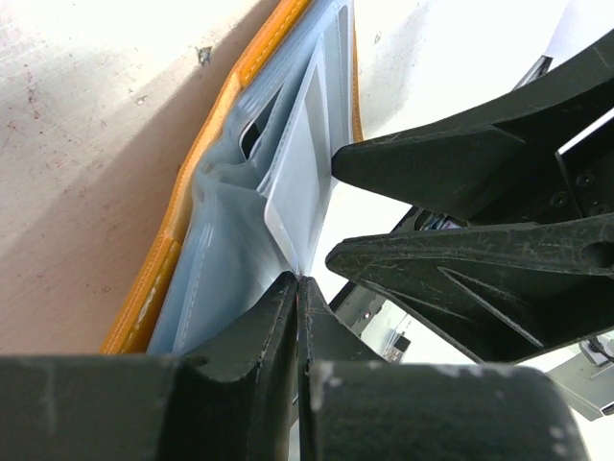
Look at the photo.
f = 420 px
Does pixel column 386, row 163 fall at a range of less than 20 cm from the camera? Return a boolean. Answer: True
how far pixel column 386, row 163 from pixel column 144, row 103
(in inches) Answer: Estimated: 3.9 in.
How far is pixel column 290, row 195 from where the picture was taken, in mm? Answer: Maybe 115 mm.
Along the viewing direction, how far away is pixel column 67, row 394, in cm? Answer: Roughly 3.1 cm.
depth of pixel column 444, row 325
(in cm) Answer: Maybe 15.5 cm.
